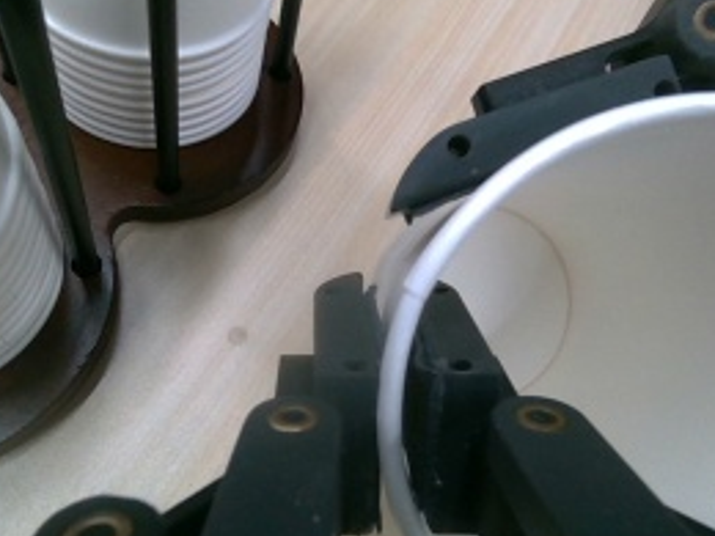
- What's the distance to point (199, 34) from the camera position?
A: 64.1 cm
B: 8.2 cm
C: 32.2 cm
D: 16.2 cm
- D
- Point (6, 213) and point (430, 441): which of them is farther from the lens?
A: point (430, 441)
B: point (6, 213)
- B
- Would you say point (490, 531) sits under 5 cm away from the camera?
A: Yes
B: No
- B
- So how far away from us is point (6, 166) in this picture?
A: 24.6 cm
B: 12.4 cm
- B
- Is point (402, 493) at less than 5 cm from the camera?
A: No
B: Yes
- A
